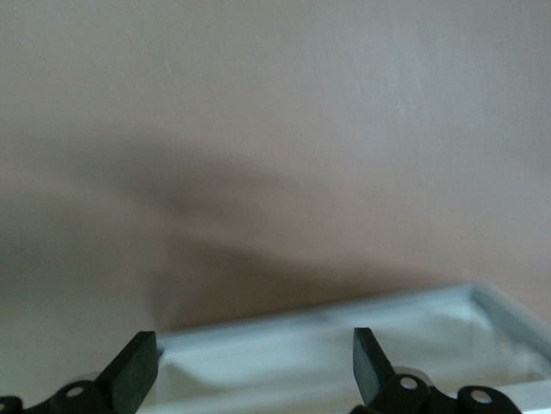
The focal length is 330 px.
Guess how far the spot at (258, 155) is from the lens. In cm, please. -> ~24.9 centimeters
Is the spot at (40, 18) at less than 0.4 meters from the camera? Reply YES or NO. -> YES
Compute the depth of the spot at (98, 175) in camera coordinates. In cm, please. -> ~25.7 centimeters
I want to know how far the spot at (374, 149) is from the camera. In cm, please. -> ~24.4 centimeters
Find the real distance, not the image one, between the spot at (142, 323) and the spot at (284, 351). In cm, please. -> ~12.9 centimeters
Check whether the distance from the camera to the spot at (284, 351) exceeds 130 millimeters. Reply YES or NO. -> YES
